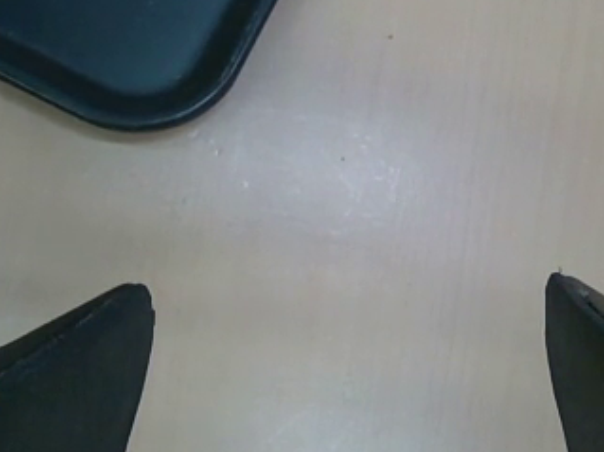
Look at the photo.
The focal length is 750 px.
Query: Estimate how far from the lens the spot at pixel (586,214) is. Round it.
Result: Estimated at 12 inches.
Query: From the camera, how far is the spot at pixel (578,437)? Round it.
Result: Maybe 5 inches.
Query: Need depth of the spot at pixel (479,224) from the camera. Round it.
Result: The camera is 11 inches from the spot at pixel (479,224).
Query: I need the actual distance from the spot at pixel (570,148) to the spot at pixel (479,224), not the on-screen one. Round it.
Result: Looks like 2 inches.
